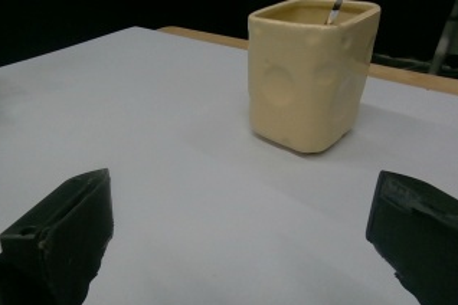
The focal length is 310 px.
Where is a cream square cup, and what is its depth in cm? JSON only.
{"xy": [308, 55], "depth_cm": 22.1}
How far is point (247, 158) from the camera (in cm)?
28.4
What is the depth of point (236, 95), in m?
0.385
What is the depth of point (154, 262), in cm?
20.5
